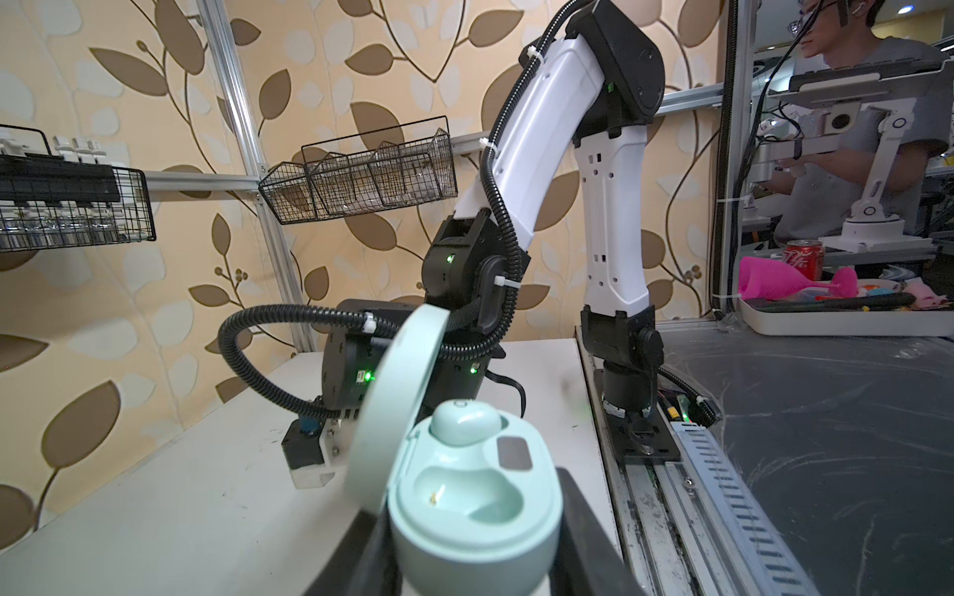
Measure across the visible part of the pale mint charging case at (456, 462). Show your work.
True span ≈ 3.8 cm
Edge pixels: (389, 513), (517, 417)
Apparent span = sqrt((517 - 389)^2 + (513 - 417)^2) = 160 px
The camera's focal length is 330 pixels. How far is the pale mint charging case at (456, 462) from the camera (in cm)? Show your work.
Distance = focal length * true span / apparent span = 330 * 3.8 / 160 = 7.8 cm
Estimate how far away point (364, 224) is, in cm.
81.9
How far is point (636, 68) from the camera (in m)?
0.311
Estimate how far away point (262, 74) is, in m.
0.768
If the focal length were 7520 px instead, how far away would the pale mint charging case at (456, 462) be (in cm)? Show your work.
Distance = focal length * true span / apparent span = 7520 * 3.8 / 160 = 178.6 cm
